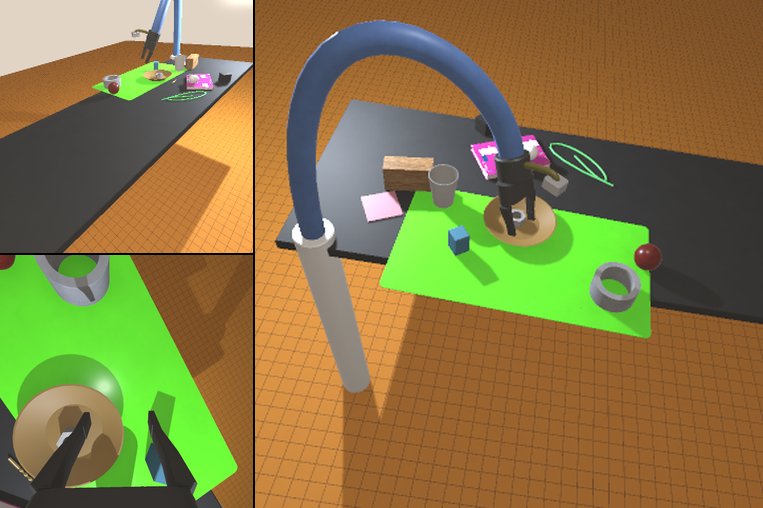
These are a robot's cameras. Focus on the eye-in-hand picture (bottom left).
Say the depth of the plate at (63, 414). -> 0.22m
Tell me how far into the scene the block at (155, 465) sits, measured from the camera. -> 0.21m
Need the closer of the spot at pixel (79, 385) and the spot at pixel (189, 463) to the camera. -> the spot at pixel (79, 385)
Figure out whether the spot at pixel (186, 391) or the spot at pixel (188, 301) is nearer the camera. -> the spot at pixel (186, 391)
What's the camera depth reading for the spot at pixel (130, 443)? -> 0.25m
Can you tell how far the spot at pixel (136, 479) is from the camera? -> 0.25m
